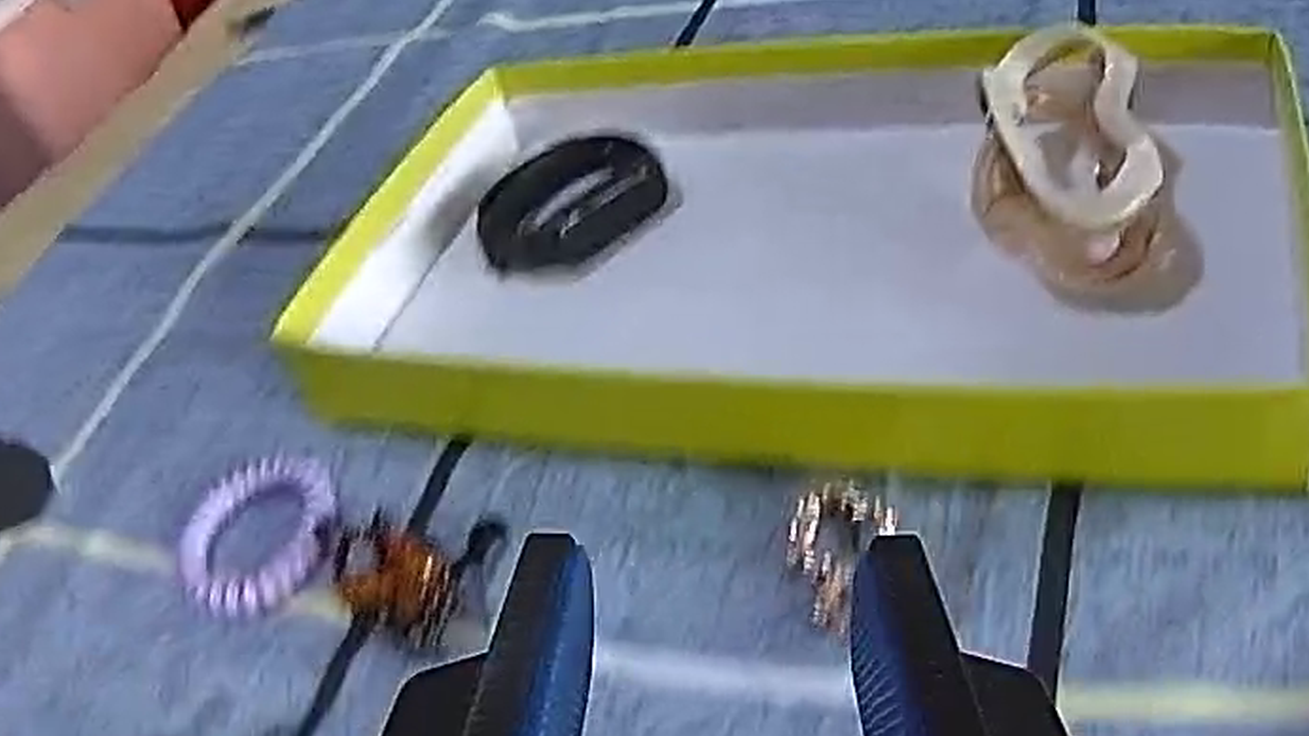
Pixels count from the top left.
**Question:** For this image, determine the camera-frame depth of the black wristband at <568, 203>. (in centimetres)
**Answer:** It's 36.8 centimetres away.

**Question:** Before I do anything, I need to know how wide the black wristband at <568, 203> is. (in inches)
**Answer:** My estimate is 2.5 inches.

